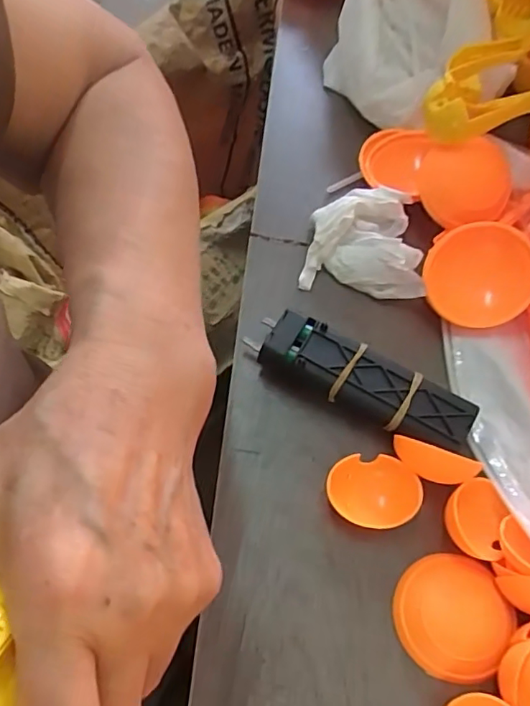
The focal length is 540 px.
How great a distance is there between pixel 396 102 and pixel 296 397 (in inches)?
8.15

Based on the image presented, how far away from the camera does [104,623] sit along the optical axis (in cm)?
11.9

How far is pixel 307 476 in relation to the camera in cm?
26.8

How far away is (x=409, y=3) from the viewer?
1.276 feet

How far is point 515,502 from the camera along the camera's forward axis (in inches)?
9.95

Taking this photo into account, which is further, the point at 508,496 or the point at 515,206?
the point at 515,206

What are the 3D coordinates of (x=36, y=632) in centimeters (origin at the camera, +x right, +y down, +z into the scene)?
(-5.2, 6.4, 11.1)

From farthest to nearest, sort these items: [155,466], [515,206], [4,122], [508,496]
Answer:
1. [515,206]
2. [508,496]
3. [4,122]
4. [155,466]

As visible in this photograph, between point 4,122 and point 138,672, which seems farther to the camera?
point 4,122

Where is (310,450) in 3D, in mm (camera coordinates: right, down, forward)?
(23, 51, 276)

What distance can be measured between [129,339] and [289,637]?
6.28 inches

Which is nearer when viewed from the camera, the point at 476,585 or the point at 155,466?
the point at 155,466

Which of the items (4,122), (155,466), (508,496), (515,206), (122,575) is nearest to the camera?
(122,575)

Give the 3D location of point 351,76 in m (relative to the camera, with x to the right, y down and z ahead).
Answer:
(0.054, -0.175, 0.376)

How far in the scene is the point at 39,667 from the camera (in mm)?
109

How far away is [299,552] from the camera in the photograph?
25.2 cm

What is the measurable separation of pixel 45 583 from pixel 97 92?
0.208m

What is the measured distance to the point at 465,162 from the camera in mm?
327

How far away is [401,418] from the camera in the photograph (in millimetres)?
270

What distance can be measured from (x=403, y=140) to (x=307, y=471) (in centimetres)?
22.2

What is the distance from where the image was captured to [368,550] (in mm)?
253

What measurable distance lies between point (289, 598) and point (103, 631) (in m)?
0.142

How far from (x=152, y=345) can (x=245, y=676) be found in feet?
0.526
